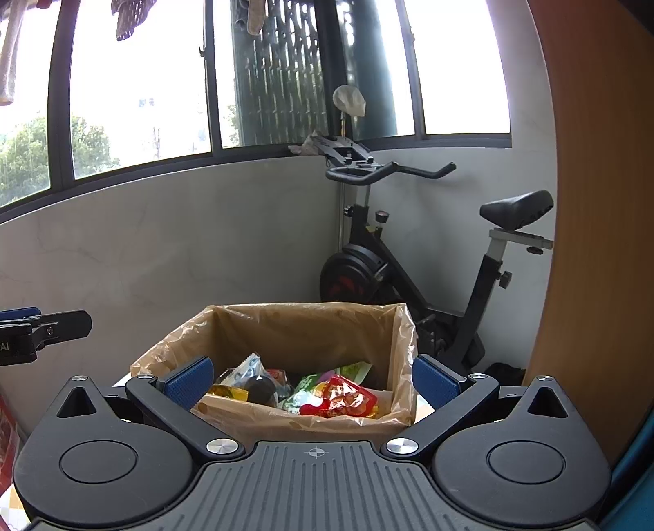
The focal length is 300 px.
Prompt: Can you tell how far pixel [398, 254] is from the camera? Give it in metres. A rough figure will do.
Response: 1.5m

Prompt: Can you tell how far the tan crinkled plastic bag at pixel [286, 327] is from the camera? Give it in metres. A rough figure will do.
Response: 0.4m

Prompt: Can you tell how far the dark round snack at pixel [254, 381] is from the camera? Give it in metres. A rough figure will do.
Response: 0.4m

Prompt: Can you tell how far pixel [271, 206] is from the camera? Give it in metres. A rough figure will do.
Response: 1.4m

Prompt: Can you tell how far pixel [424, 123] is from the camera? Give it in metres. A rough figure will do.
Response: 1.3m

Prompt: Can you tell how far pixel [264, 266] is from the camera? Give it in metres. A rough figure will do.
Response: 1.4m

